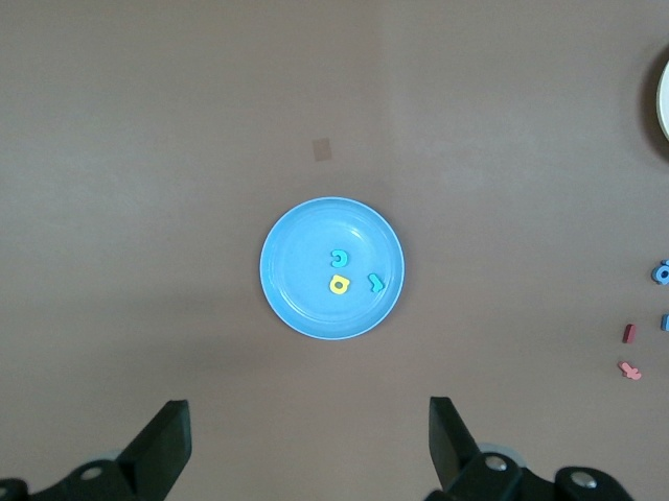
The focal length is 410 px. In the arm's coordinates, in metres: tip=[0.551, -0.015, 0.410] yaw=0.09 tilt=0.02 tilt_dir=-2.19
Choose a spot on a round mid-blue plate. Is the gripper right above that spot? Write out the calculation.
Round mid-blue plate: pixel (330, 258)
Spot straight below the gripper: (334, 268)
Offset right in the image ~ -0.006 m
Offset up in the image ~ 0.015 m
Image right, in the arm's axes = (cos(yaw), sin(yaw)) = (cos(0.09), sin(0.09)) = (0.996, 0.090)
Image up, in the arm's axes = (-sin(yaw), cos(yaw)) = (-0.090, 0.996)
Move = offset right * image right + offset up * image up = -0.006 * (0.996, 0.090) + 0.015 * (-0.090, 0.996) = (-0.007, 0.014) m
Target = tip + move = (0.551, -0.015) + (-0.007, 0.014) = (0.544, -0.001) m
Length of the move = sqrt((-0.007)**2 + 0.014**2) = 0.016 m
Lined up (within 0.02 m)? 0.016 < 0.02, so yes
